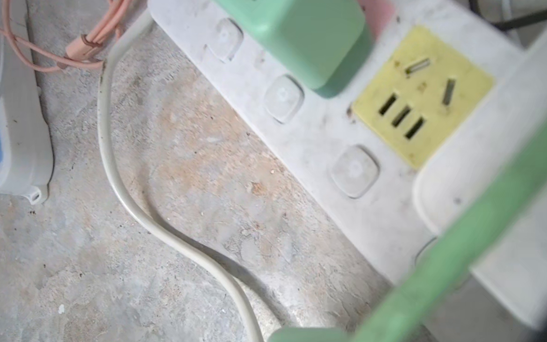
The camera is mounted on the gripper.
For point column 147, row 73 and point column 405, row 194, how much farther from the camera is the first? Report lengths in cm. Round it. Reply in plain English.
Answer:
Along the viewing axis, point column 147, row 73 lies beyond point column 405, row 194 by 13cm.
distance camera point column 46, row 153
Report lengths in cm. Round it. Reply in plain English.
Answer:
The camera is separated from point column 46, row 153 by 27cm.
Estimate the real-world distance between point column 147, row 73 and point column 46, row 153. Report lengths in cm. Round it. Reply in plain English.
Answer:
Taking depth into account, point column 147, row 73 and point column 46, row 153 are 11cm apart.
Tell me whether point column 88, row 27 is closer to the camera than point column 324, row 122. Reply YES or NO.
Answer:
NO
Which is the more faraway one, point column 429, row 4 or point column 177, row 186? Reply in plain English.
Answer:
Depth comparison of point column 429, row 4 and point column 177, row 186: the farther is point column 177, row 186.
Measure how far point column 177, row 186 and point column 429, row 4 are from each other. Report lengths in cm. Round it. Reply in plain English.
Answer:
Point column 177, row 186 and point column 429, row 4 sit about 16cm from each other.
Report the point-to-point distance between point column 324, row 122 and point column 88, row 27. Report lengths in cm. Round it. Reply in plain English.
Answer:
The distance separating point column 324, row 122 and point column 88, row 27 is roughly 23cm.
